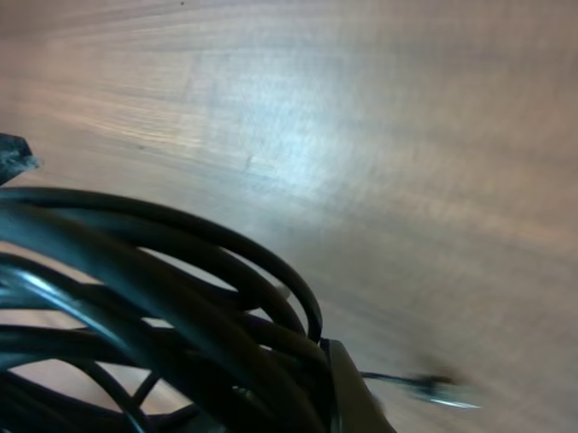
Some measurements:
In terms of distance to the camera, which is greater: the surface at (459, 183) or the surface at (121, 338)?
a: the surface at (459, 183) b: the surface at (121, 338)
a
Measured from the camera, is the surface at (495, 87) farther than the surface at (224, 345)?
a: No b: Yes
b
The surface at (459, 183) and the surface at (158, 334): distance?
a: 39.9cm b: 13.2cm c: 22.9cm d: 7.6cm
c
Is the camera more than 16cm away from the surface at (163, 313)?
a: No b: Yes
a
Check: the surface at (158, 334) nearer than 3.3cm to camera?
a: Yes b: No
b
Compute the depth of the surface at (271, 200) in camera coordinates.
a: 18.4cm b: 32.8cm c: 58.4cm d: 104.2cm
b
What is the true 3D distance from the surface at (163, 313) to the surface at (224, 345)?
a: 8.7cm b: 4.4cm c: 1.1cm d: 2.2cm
c
